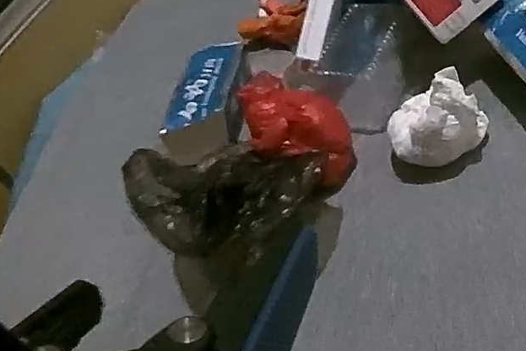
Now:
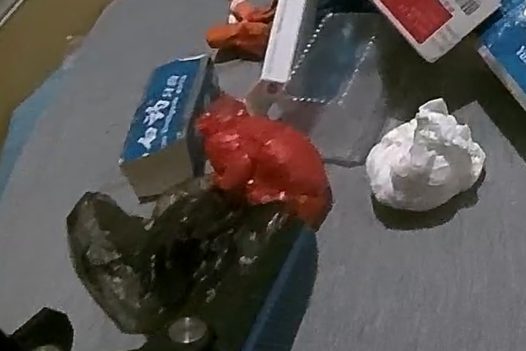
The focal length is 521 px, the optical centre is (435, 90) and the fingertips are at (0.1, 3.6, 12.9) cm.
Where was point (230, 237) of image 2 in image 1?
[270, 181]
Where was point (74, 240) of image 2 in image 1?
[128, 187]
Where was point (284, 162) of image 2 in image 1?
[317, 124]
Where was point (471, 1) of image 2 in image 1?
out of view
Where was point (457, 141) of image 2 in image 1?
[465, 103]
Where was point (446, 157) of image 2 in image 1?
[456, 116]
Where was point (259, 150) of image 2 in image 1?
[296, 112]
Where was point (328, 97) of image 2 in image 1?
[355, 72]
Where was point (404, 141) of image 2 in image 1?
[420, 107]
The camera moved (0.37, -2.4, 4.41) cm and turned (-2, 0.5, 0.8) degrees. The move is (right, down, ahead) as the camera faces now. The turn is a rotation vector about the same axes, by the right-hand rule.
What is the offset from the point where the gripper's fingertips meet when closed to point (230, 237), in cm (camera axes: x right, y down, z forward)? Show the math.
In image 1: (270, 181)
Lens distortion: too large to triangulate
Depth ≈ 20.3 cm
Right of the camera ≈ -8.7 cm
Down from the camera ≈ 6.2 cm
From the fingertips = (right, down, depth) - fingertips = (-8.7, 6.2, 20.3) - (0.1, 3.6, 12.9) = (-8.8, 2.6, 7.4) cm
Is that point where the fingertips would close? no
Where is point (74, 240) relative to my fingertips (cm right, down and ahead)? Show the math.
In image 1: (128, 187)
Lens distortion: too large to triangulate
Depth ≈ 18.9 cm
Right of the camera ≈ -16.5 cm
Down from the camera ≈ 6.9 cm
From the fingertips = (right, down, depth) - fingertips = (-16.5, 6.9, 18.9) - (0.1, 3.6, 12.9) = (-16.6, 3.3, 6.0) cm
Is that point where the fingertips would close? no
